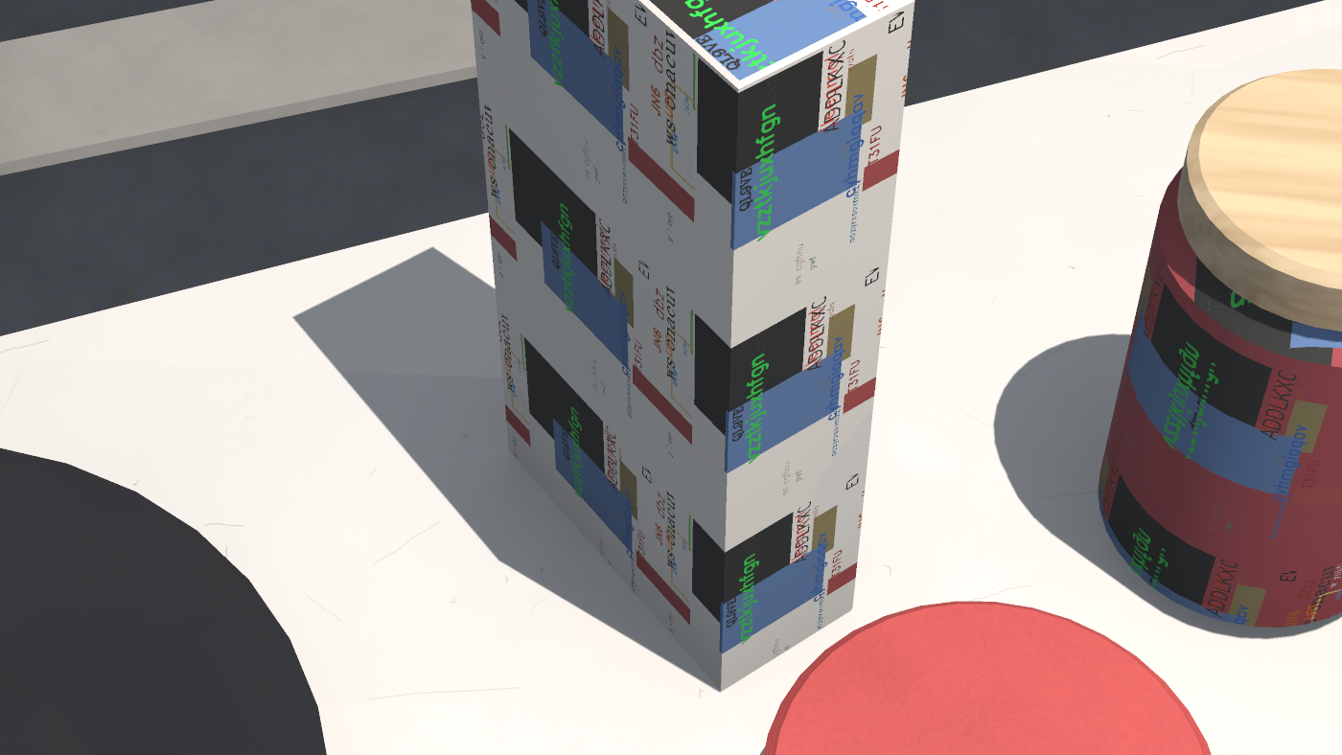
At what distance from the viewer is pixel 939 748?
36.9 centimetres

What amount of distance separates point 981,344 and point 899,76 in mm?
182

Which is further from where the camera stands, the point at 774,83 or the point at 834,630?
the point at 834,630

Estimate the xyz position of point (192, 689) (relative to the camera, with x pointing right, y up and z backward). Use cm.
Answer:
(-10.1, -6.6, -48.4)

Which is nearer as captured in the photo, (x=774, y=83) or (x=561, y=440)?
(x=774, y=83)

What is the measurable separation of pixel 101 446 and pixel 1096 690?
10.45 inches

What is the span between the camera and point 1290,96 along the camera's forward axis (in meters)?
0.46

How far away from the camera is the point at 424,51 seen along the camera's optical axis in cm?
197.8

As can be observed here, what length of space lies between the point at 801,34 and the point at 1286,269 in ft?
0.37

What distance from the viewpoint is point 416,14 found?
2009mm

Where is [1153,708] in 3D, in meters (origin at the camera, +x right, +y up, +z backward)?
(0.078, -0.054, -0.373)

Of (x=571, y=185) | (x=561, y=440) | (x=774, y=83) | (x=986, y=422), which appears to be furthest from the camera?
(x=986, y=422)

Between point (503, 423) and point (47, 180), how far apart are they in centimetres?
143.7

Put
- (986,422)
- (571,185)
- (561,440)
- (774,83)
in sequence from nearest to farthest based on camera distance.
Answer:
(774,83) → (571,185) → (561,440) → (986,422)

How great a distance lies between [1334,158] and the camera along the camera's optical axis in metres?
0.45

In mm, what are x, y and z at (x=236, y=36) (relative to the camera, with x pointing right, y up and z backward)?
(-376, 295, -1990)

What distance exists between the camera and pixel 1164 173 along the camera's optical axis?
1.977 ft

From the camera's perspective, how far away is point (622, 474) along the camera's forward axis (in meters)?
0.49

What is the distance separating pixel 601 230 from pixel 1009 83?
223 mm

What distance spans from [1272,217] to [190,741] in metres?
0.24

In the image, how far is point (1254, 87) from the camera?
0.46m

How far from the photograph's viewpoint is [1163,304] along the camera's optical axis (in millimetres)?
460

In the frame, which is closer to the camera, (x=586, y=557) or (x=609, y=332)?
(x=609, y=332)
